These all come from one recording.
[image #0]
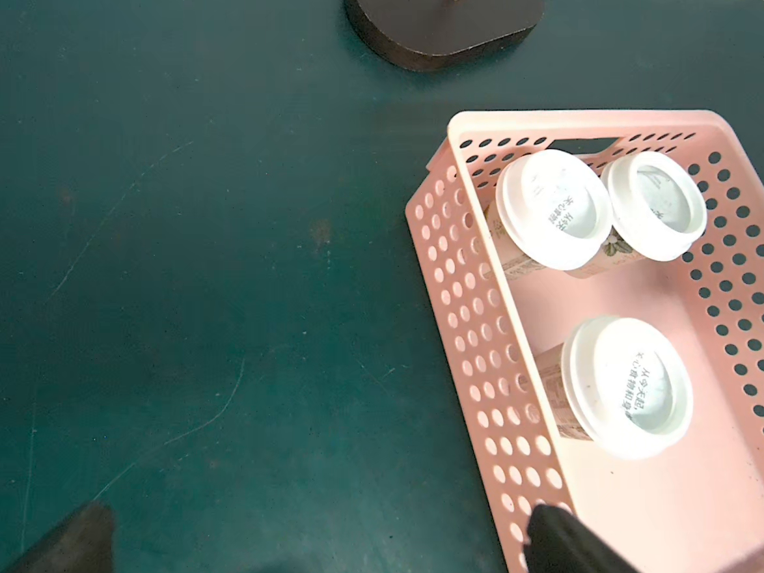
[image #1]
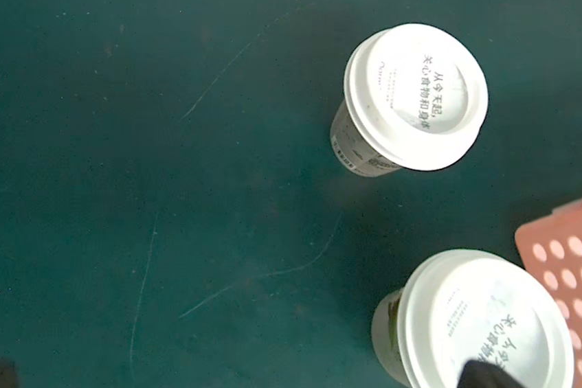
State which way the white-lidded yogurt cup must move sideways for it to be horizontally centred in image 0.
left

